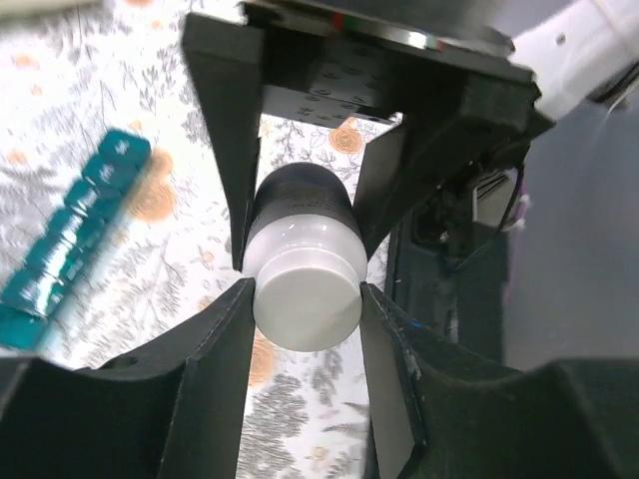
### Which way is the long teal pill box seen at <36, 289>, left or right of the gripper jaws?
left

### How far am I from the round white cap seen at <307, 304>, measured at the fingertips?
about 1.4 cm

### Would the hand remain short of the long teal pill box seen at <36, 289> following a 4.5 cm forward move along its axis?
yes

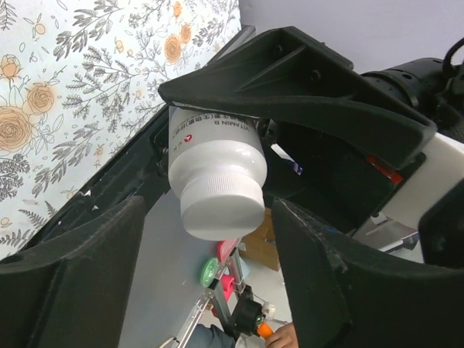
### How far am I from the white pill bottle seen at <217, 162>, measured at the fingertips?
about 2.5 cm

